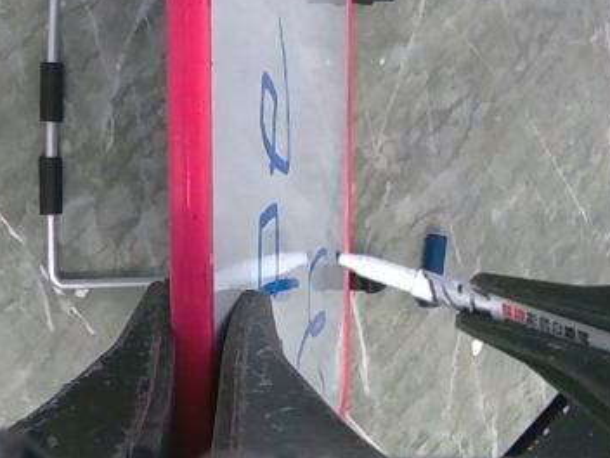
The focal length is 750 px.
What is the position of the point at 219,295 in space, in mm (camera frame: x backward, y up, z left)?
(-117, -10, 14)

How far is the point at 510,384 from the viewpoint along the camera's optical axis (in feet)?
1.579

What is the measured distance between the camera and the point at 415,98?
427mm

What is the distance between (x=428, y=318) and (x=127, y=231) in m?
0.189

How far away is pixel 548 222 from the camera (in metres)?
0.486

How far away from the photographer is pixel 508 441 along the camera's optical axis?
0.484 m

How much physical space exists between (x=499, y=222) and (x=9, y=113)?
29.2 centimetres

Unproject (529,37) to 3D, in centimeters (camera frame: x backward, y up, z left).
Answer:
(-46.5, 11.7, -13.6)

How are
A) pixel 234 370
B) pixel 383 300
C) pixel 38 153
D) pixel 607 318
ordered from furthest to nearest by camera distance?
pixel 383 300
pixel 38 153
pixel 607 318
pixel 234 370

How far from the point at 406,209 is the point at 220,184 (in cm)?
31.7

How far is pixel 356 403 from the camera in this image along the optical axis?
42.5 centimetres

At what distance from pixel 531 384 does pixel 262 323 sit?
1.341 feet

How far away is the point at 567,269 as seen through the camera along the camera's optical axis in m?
0.498

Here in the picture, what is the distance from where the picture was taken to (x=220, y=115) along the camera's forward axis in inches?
4.81

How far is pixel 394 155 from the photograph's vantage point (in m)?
0.423

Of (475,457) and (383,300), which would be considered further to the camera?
(475,457)

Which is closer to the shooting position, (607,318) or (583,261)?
(607,318)

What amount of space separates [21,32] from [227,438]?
0.288m

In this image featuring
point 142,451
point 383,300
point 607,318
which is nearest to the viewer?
point 142,451

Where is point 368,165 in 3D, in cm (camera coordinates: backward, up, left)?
(-41.5, 3.5, -3.4)

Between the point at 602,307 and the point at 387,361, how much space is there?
0.663 ft

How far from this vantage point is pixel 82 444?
0.072 meters
